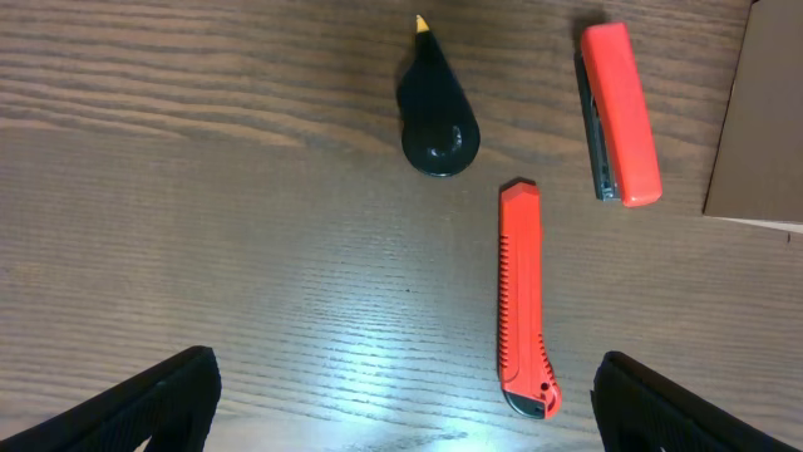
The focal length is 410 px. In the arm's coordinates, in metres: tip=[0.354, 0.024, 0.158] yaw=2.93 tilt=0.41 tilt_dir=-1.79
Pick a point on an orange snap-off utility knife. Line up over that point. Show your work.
Orange snap-off utility knife: at (531, 389)
Going straight down, the gripper lands at: (402, 265)
Gap right in the picture ~ 0.082 m
Gap up in the picture ~ -0.076 m
Picture right, in the arm's axes = (cos(yaw), sin(yaw)) = (cos(2.93), sin(2.93)) = (-0.978, 0.210)
Picture up, in the arm's axes = (-sin(yaw), cos(yaw)) = (-0.210, -0.978)
Move = gap right * picture right + gap up * picture up = 0.082 * (-0.978, 0.210) + (-0.076) * (-0.210, -0.978) = (-0.064, 0.092) m
Goal = tip + move = (0.354, 0.024) + (-0.064, 0.092) = (0.290, 0.116) m
Distance to move = sqrt((-0.064)**2 + 0.092**2) = 0.112 m
Already lined up (within 0.02 m)? 0.112 >= 0.02, so no
